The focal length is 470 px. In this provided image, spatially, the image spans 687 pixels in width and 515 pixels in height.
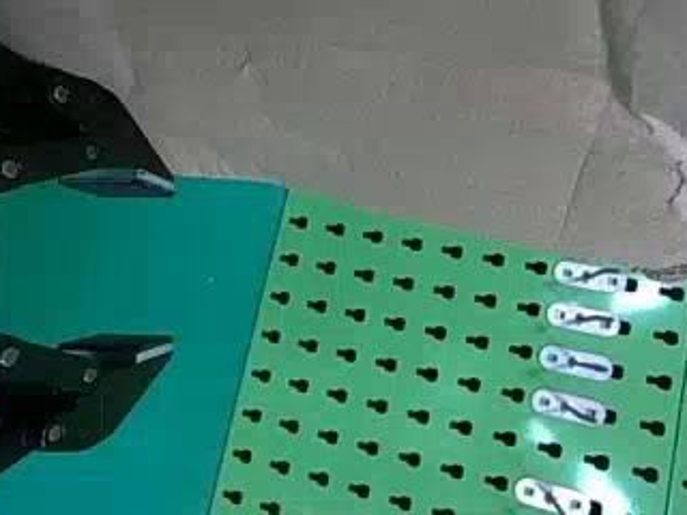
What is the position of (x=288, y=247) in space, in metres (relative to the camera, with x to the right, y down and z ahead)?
(-0.070, -0.012, 0.607)

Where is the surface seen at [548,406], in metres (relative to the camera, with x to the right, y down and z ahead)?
(0.229, 0.167, 0.503)

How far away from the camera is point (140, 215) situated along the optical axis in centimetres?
67.9

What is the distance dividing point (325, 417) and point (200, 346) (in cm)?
18.9

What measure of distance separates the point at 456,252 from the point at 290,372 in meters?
0.253

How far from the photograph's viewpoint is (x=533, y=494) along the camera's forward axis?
491 millimetres

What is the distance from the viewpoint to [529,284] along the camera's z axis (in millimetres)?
535

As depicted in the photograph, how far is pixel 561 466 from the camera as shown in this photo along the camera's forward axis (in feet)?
1.607

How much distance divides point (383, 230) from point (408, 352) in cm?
15.5

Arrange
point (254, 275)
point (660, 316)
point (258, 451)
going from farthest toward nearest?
point (254, 275), point (258, 451), point (660, 316)

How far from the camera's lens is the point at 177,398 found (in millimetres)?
605

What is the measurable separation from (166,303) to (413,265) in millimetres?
336

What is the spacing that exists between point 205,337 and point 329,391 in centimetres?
17.9

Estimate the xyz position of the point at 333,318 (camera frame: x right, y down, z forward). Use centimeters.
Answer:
(-1.1, 7.6, 57.6)

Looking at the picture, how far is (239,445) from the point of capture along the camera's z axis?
1.877 feet

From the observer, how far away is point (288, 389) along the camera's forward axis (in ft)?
1.875

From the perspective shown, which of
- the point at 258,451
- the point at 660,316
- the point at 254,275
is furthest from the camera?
the point at 254,275

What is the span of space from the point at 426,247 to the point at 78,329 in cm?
50.1

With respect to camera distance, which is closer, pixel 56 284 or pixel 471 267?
pixel 471 267

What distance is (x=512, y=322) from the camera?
0.530 m

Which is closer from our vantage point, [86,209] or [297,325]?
[297,325]

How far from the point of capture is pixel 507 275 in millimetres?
542

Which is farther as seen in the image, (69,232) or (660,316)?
(69,232)
